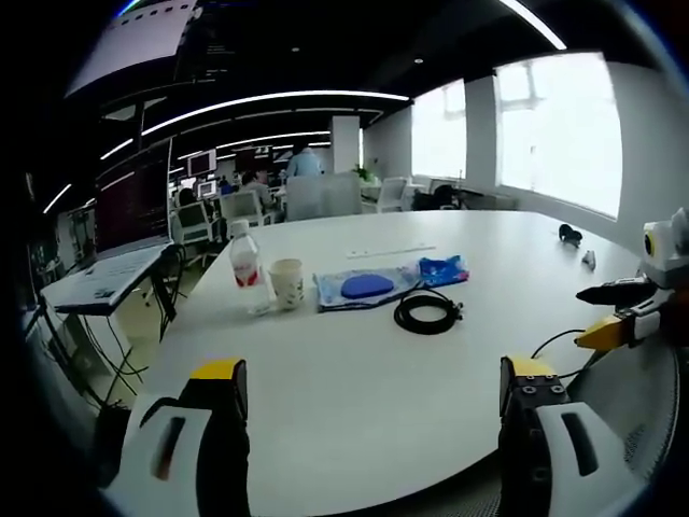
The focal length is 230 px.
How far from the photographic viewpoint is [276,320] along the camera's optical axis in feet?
1.261

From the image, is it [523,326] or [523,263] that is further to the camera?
[523,263]

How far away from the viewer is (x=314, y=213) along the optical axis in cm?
129.4

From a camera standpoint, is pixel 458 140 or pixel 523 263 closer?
pixel 523 263

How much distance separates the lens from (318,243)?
783mm

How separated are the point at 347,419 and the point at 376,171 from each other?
20.951ft

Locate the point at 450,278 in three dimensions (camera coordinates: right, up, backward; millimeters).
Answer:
(196, -28, -503)

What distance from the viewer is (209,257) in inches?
104.70

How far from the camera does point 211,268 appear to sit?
60.3 centimetres

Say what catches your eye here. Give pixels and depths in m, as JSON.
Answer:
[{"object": "round white table", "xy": [355, 377], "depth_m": 0.273}]

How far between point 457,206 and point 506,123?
1.417 m

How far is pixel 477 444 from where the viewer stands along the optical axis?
166mm

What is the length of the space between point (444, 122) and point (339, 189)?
10.657ft

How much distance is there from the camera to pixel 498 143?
232.6cm

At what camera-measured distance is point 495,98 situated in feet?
6.761

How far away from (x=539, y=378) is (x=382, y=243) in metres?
0.700

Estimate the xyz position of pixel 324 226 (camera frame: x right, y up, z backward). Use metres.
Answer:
(-0.185, 0.177, -1.007)

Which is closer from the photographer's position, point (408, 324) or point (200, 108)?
point (408, 324)
